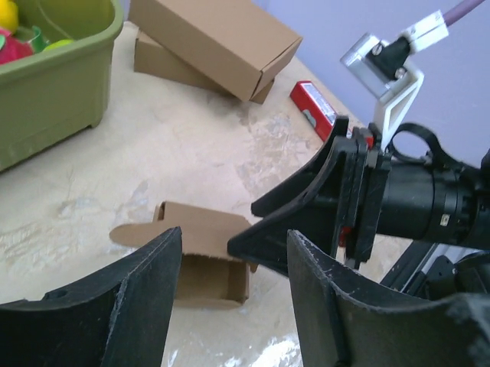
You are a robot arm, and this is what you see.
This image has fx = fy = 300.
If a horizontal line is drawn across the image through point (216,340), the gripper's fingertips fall above it.
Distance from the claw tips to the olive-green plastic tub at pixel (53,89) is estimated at 0.30 metres.
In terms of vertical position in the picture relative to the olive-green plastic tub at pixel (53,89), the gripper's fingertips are further down.
